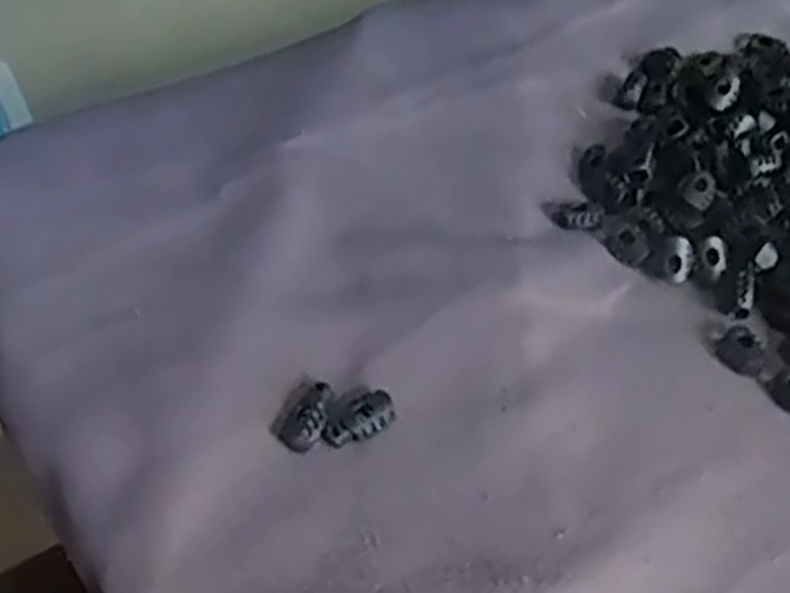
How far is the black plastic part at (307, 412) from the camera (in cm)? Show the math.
Endpoints: (321, 380), (288, 449)
Actual span: about 3.0 cm
Apparent span = sqrt((321 - 288)^2 + (449 - 380)^2) = 76 px
Focal length: about 990 px
Distance = focal length * actual span / apparent span = 990 * 3.0 / 76 = 39.1 cm
